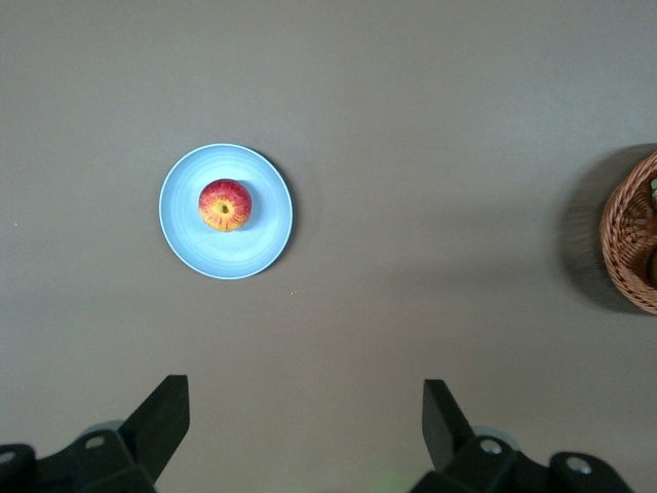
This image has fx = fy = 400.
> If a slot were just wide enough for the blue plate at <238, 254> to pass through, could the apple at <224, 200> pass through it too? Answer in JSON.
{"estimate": "yes"}
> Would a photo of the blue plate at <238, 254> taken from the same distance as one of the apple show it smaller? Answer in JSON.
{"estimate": "no"}
